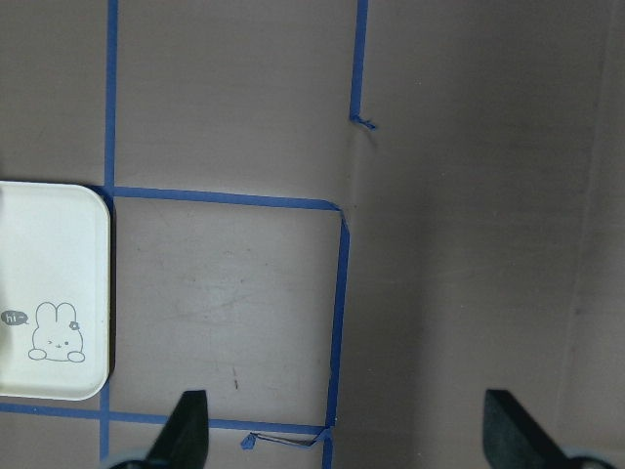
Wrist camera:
Camera distance of the spot at pixel (344, 66)? No need to be exact. Depth: 0.44 m.
If I'm looking through this camera, how far away is the spot at pixel (589, 349)? No need to be exact. It's 0.47 m away.
At what distance from the camera does the spot at pixel (566, 386) appear? No need to be exact. 0.47 m.
What distance separates the spot at pixel (550, 53) from the camera? No need to be exact. It's 0.43 m away.
The spot at pixel (220, 333) — depth? No need to be exact. I'd say 0.47 m.
Let me know the depth of the spot at pixel (15, 427). No need to be exact. I'd say 0.48 m.
Is the spot at pixel (429, 322) nearer than 1 m to the camera or not? True or false? True
Compute the norm of the vector from the spot at pixel (220, 333) to the spot at pixel (429, 322). No need to be exact. Roughly 0.22 m.
